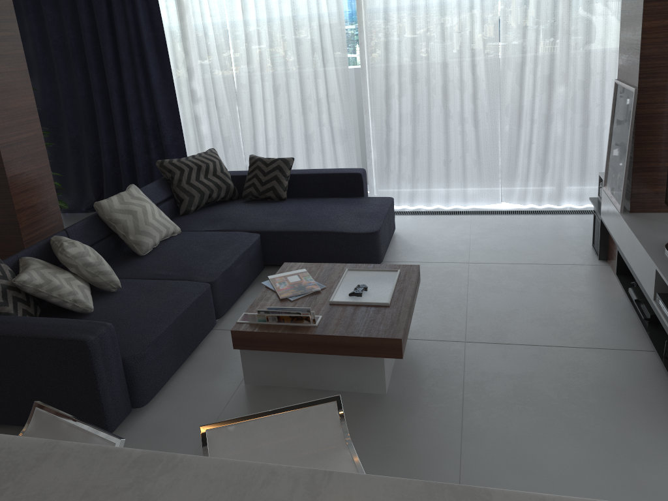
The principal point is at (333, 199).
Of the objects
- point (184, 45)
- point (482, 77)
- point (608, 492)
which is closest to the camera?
point (608, 492)

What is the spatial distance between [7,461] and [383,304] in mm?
1779

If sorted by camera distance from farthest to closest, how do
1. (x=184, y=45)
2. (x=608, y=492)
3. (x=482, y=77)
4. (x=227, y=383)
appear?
(x=184, y=45)
(x=482, y=77)
(x=227, y=383)
(x=608, y=492)

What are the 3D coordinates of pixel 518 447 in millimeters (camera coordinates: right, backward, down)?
(729, -2281, 982)

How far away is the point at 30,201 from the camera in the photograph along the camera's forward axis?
449cm

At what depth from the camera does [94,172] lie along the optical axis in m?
6.01

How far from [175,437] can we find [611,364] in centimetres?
204

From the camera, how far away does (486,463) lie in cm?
221

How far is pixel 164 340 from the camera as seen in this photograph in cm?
283

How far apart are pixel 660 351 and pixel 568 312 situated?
678 mm

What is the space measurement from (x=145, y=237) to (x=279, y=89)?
2126 mm

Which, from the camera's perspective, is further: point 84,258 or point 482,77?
point 482,77

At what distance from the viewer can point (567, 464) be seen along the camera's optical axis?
2174 mm

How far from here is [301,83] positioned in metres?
5.24

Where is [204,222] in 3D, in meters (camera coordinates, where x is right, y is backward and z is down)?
(-0.99, -4.40, 0.18)

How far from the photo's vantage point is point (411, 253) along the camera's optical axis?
4286 mm

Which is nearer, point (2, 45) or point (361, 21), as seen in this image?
point (2, 45)

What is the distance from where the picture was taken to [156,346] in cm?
277

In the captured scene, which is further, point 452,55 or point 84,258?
point 452,55

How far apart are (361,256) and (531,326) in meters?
1.28

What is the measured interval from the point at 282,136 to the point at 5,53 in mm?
2343

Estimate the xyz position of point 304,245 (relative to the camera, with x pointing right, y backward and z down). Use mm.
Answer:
(-206, -4094, 331)

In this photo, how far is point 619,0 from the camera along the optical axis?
443cm
